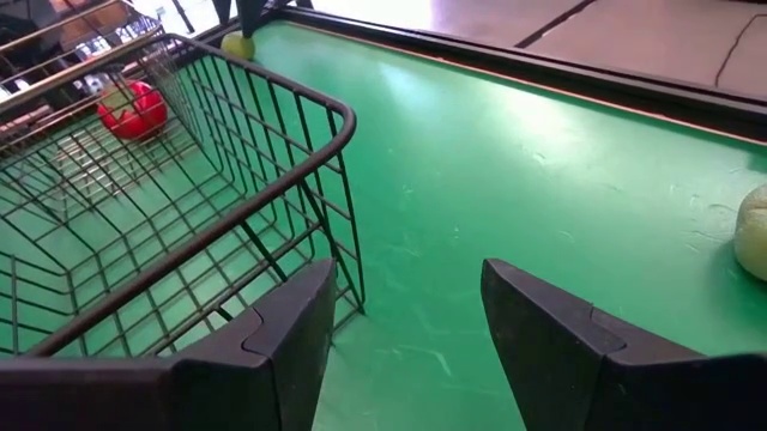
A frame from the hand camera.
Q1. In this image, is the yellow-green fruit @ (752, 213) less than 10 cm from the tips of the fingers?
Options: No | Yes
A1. No

